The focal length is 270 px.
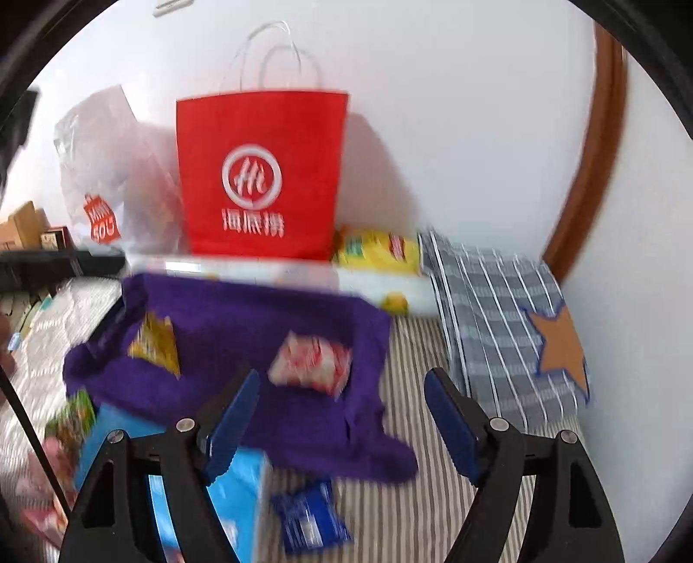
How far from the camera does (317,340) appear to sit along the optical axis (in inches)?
11.37

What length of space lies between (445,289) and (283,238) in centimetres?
22.3

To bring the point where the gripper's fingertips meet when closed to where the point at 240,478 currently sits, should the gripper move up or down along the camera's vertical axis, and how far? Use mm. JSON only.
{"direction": "down", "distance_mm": 80}

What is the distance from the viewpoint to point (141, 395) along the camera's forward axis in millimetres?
208

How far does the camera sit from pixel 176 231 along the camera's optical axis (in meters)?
0.372

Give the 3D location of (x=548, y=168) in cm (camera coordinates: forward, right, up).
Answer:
(34.0, 38.5, 24.6)

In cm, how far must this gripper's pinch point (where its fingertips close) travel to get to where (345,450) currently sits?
10.5

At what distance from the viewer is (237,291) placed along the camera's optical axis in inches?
12.78

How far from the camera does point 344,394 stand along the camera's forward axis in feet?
0.813

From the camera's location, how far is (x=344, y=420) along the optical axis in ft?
0.742

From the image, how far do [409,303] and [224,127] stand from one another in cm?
33.4

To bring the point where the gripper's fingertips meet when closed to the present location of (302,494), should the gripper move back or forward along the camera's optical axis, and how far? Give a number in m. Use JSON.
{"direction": "forward", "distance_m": 0.040}

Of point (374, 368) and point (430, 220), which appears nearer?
point (374, 368)

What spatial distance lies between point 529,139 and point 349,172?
1.090 feet

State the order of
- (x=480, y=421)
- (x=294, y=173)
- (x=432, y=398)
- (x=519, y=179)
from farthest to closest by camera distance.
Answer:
(x=519, y=179)
(x=294, y=173)
(x=432, y=398)
(x=480, y=421)

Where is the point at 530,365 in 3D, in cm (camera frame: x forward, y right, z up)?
(27.9, 24.7, -8.6)

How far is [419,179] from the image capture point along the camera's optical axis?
0.397 meters

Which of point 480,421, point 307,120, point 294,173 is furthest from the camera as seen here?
point 294,173

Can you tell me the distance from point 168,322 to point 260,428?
19.0 centimetres

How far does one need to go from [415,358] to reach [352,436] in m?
0.146

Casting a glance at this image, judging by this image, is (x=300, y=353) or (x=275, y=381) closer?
(x=275, y=381)

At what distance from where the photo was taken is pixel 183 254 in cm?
39.5

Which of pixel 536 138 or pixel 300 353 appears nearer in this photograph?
pixel 300 353

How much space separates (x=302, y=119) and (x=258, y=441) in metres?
0.332

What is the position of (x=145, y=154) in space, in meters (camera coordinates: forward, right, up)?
(0.279, -0.306, 0.225)

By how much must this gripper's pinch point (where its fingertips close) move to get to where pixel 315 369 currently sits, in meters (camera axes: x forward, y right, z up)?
(0.127, -0.028, -0.032)

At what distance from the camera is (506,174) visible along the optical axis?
0.367m
